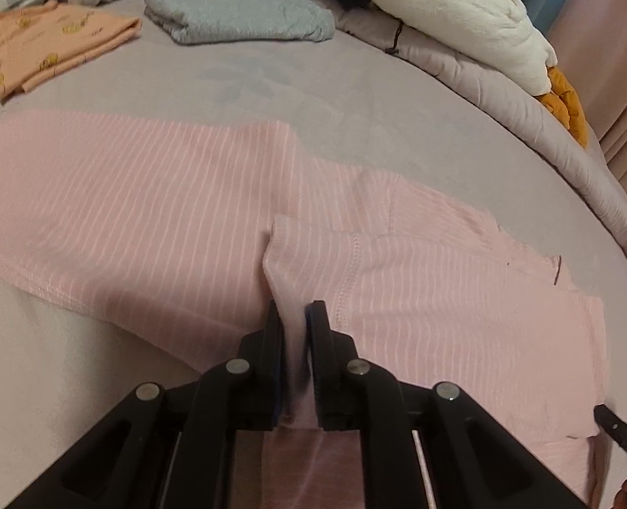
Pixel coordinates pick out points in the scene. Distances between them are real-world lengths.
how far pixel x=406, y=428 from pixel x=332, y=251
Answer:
The distance is about 8.6 cm.
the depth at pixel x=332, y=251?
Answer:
13.1 cm from the camera.
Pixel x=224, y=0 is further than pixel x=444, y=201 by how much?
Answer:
Roughly 4.6 cm.
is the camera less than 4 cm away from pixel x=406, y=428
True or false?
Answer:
False
